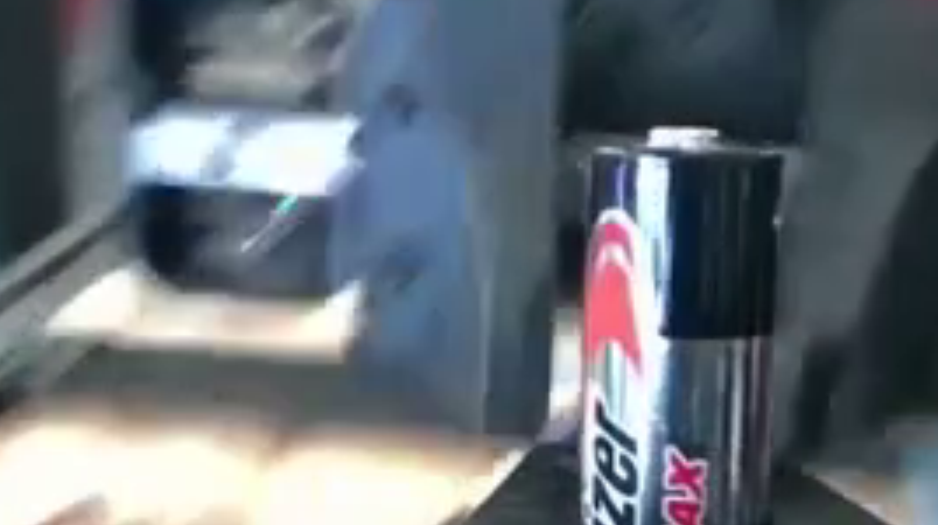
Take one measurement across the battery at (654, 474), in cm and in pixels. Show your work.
Real size ≈ 1.3 cm
Opposite edges: (583, 472), (768, 479)
Size in the image = √((768 - 583)² + (479 - 472)²) = 185 px
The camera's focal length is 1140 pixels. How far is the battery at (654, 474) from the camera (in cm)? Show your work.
Depth = focal length · real size / size in the image = 1140 · 1.3 / 185 = 8.0 cm
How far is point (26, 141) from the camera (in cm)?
311.9
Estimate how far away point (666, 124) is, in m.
0.17
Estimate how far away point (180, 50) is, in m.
0.18
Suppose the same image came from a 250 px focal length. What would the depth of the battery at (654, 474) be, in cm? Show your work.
Depth = focal length · real size / size in the image = 250 · 1.3 / 185 = 1.8 cm
